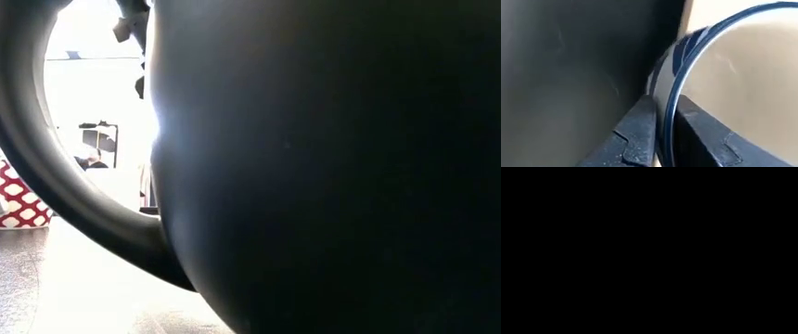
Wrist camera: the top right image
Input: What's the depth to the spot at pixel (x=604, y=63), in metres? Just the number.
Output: 0.228
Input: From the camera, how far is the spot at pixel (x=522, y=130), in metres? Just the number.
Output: 0.216
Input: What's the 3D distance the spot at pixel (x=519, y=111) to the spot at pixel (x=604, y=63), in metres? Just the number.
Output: 0.071
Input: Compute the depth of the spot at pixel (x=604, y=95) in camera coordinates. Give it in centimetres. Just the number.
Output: 23.2
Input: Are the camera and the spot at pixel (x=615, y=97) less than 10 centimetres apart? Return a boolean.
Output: False
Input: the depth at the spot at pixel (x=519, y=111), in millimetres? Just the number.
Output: 213
